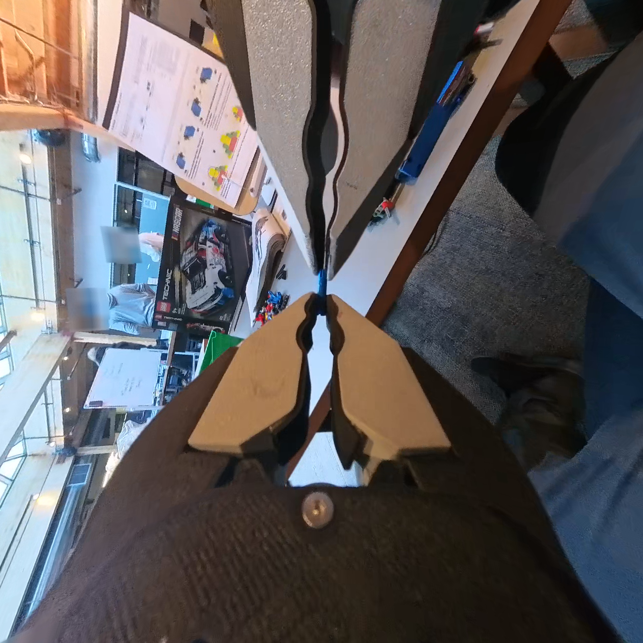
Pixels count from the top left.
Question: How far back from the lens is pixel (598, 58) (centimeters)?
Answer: 72.3 centimeters.

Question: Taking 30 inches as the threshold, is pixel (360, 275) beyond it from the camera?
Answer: No.

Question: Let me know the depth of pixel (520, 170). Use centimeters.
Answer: 33.7 centimeters.

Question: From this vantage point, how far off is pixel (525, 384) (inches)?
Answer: 28.1 inches.

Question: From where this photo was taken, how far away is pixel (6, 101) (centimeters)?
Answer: 361.8 centimeters.

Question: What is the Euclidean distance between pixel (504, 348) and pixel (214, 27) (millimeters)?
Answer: 967 millimeters.

